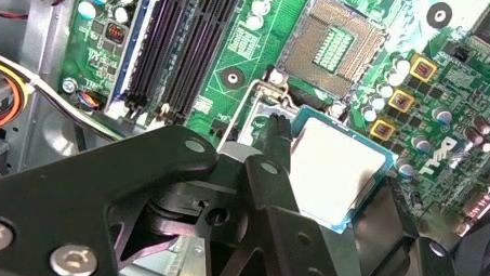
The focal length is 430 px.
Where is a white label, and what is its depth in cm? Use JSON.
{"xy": [448, 144], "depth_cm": 24.0}
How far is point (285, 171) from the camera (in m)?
0.115
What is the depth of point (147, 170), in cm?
9.1
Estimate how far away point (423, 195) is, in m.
0.259
